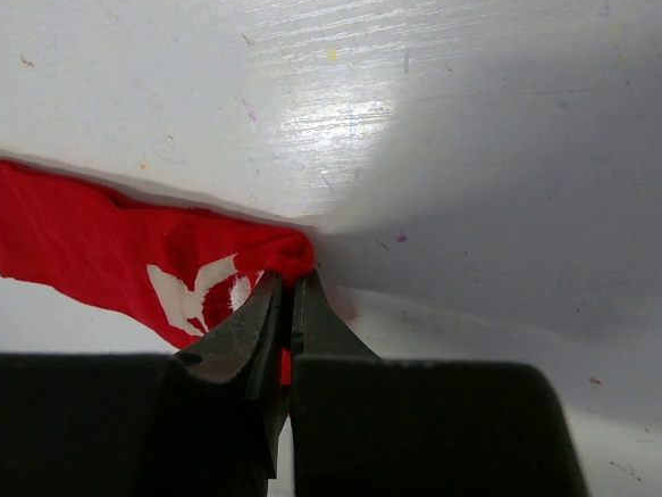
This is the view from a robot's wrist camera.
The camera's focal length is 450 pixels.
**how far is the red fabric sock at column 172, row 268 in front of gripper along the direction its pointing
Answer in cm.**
1.3 centimeters

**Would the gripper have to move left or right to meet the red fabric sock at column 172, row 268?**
Left

